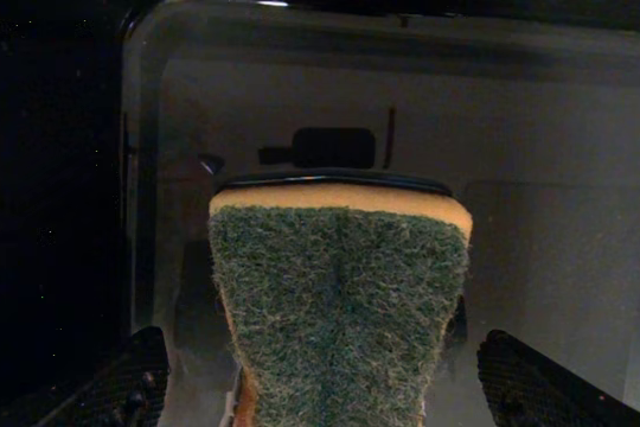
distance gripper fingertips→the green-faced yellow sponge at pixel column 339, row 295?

0.8 inches away.

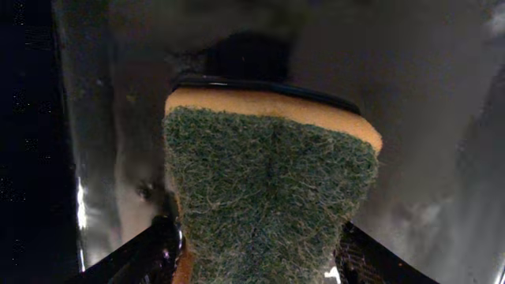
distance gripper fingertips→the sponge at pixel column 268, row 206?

0.9 inches away.

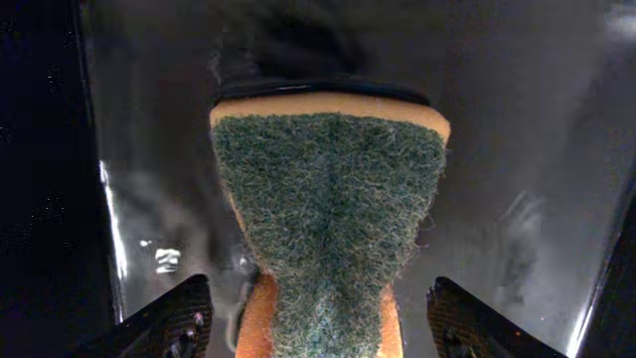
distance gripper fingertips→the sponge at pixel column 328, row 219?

1.0 inches away.

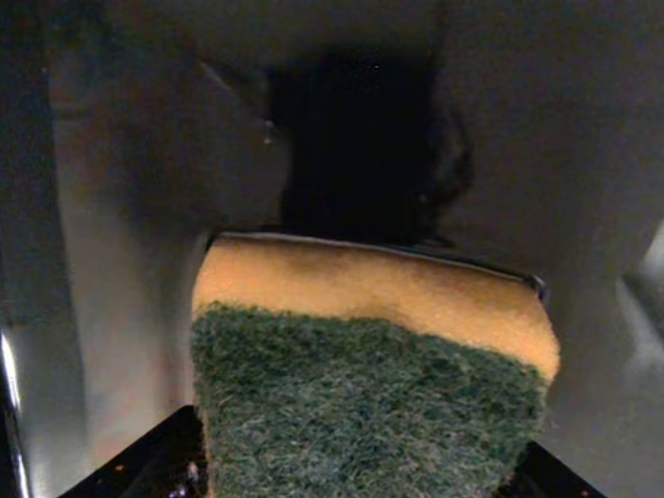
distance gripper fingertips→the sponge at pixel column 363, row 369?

1.3 inches away.

